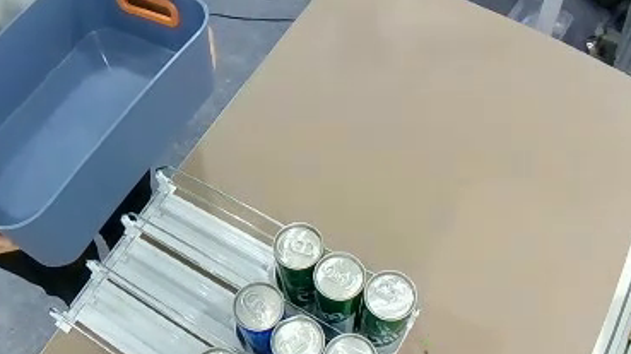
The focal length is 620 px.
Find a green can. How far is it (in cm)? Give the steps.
Location: (392, 293)
Endpoints: (363, 306), (413, 312)
Span in pixels = sqrt((413 - 363)**2 + (312 - 306)**2) = 50 px
Physical span ~ 4.9 cm
Distance from the camera = focal length * physical span / span in pixels = 620 * 4.9 / 50 = 60.8 cm
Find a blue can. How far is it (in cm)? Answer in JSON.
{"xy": [296, 337], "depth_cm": 57.8}
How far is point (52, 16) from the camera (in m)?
0.594
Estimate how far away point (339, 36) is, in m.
0.903
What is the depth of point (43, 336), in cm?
175.1
